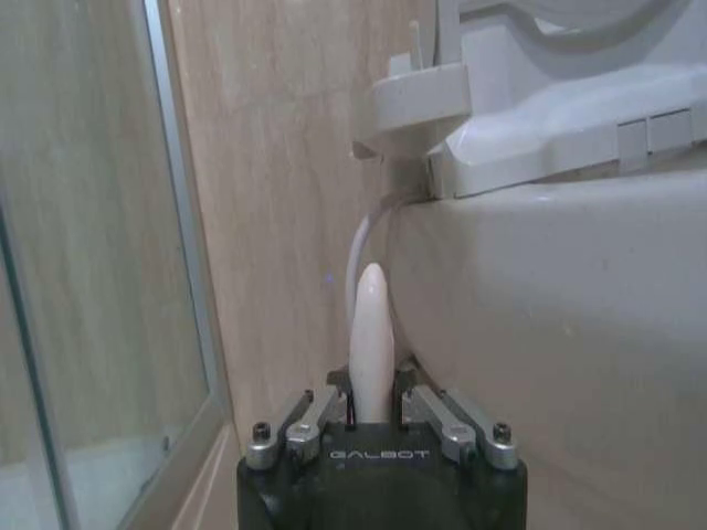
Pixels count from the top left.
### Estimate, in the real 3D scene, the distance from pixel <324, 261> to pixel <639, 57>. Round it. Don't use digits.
nineteen inches

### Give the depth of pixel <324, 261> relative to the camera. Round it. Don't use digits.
twenty-six inches

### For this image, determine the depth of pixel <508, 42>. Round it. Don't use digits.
fifteen inches

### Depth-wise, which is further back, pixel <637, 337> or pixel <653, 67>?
pixel <653, 67>

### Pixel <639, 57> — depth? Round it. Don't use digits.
sixteen inches

